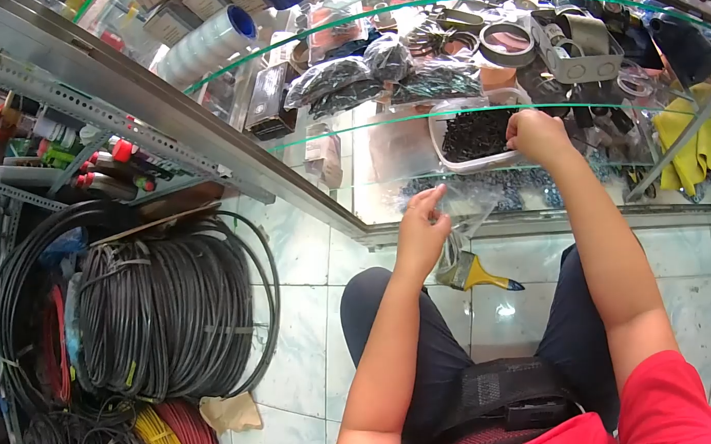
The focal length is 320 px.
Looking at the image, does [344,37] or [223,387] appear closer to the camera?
[344,37]

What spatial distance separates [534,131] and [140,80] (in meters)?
0.43

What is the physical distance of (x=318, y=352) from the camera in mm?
875

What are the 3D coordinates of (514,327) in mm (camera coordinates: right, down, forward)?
(394, 254, 682)

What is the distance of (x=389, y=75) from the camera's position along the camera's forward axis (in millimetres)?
348

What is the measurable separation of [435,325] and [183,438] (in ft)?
3.43

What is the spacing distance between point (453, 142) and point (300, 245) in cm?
65.1

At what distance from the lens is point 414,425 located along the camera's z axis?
1.256ft

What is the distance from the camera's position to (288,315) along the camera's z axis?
95.7 centimetres

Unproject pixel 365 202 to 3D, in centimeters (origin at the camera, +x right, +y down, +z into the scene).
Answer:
(2.3, -4.8, 77.3)

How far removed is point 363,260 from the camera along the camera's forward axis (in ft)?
2.93

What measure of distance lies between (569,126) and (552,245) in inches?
12.36

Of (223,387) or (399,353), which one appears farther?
(223,387)

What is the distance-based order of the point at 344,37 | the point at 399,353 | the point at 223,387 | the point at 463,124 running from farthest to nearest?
the point at 223,387 > the point at 463,124 > the point at 344,37 > the point at 399,353

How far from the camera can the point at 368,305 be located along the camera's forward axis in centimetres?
45.8

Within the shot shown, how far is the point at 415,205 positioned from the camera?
422 mm

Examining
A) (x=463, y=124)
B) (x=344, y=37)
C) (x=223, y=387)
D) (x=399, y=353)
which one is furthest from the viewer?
(x=223, y=387)

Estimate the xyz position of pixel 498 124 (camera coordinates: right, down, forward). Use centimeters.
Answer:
(22.9, -16.6, 46.5)

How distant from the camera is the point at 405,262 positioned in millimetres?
379

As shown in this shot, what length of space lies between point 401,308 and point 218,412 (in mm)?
941

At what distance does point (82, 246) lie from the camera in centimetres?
90.9

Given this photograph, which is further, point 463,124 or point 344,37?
point 463,124

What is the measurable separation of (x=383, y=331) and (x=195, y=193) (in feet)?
3.50
